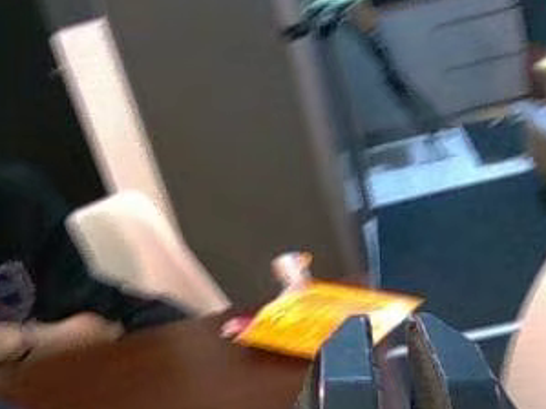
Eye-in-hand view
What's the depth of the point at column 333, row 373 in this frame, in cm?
8.5 centimeters
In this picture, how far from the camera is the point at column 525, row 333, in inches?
24.8 inches
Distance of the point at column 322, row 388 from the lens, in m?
0.083 meters
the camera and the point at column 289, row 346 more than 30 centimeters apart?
Yes
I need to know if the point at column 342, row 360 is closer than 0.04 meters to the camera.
No
